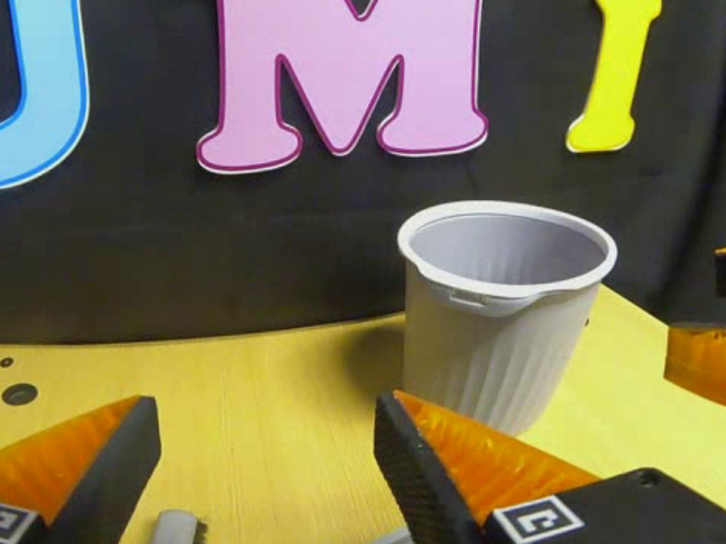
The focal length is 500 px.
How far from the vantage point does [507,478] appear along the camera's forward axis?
100 millimetres

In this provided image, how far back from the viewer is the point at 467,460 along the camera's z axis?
0.366ft

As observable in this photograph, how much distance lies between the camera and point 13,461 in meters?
0.084

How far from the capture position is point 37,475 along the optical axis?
0.269 feet

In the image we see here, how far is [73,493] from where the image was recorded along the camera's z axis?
0.080 metres

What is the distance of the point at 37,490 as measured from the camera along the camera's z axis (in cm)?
7.6

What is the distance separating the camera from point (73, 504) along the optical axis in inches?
2.98

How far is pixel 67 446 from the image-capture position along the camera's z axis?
3.85 inches

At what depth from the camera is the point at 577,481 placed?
9.5cm
